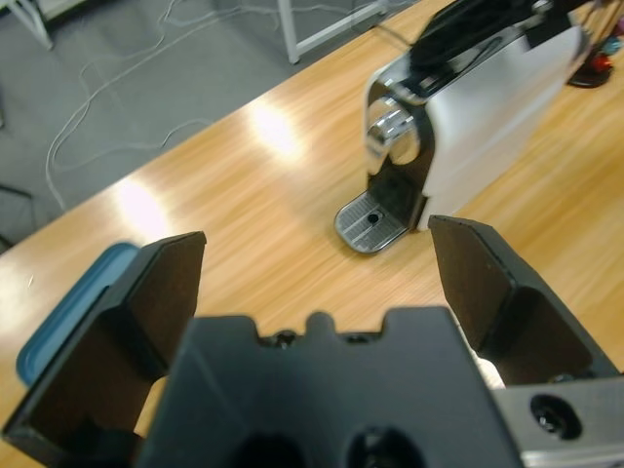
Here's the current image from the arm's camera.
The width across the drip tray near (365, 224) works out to 0.082 m.
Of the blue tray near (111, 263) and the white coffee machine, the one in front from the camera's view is the white coffee machine.
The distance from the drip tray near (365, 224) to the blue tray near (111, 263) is 0.395 m.
